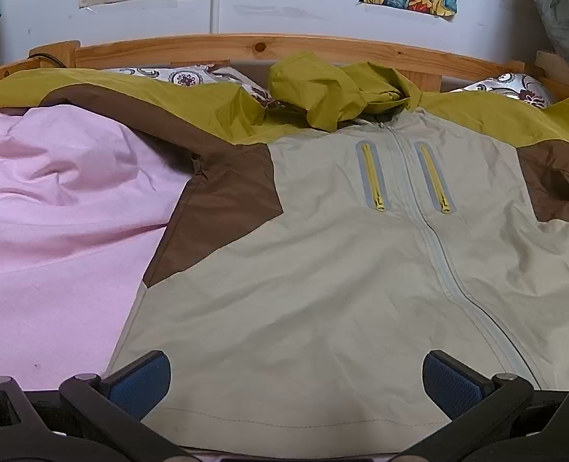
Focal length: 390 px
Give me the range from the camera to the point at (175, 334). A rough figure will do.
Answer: 0.24 meters
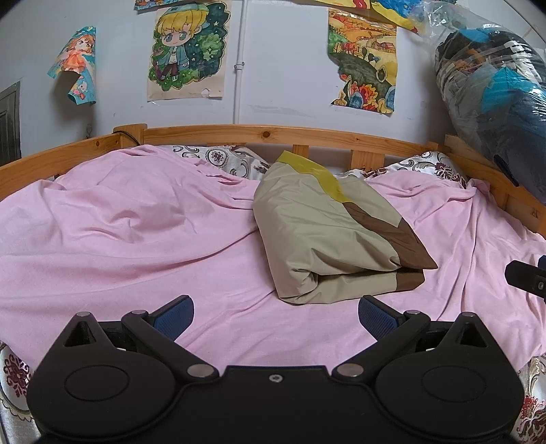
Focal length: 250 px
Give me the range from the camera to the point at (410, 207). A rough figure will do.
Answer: 0.57 meters
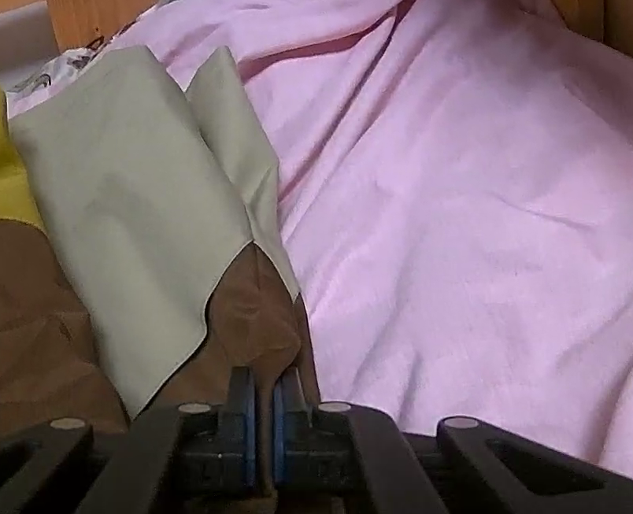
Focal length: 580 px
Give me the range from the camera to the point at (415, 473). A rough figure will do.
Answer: 0.07 meters
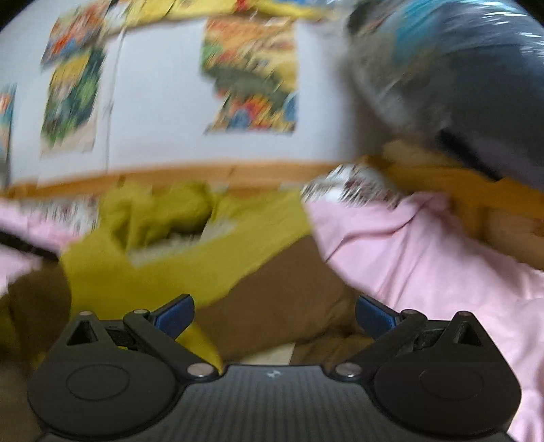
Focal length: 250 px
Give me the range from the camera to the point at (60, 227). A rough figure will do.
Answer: 0.42 meters
